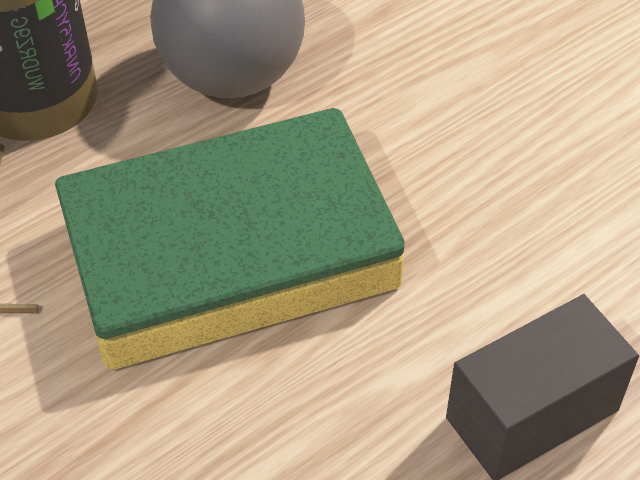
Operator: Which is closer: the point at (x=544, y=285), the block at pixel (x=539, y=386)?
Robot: The block at pixel (x=539, y=386)
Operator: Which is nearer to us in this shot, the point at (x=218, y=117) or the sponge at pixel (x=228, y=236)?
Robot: The sponge at pixel (x=228, y=236)
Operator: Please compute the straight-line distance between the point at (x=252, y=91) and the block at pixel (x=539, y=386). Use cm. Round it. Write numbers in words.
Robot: Sixteen centimetres
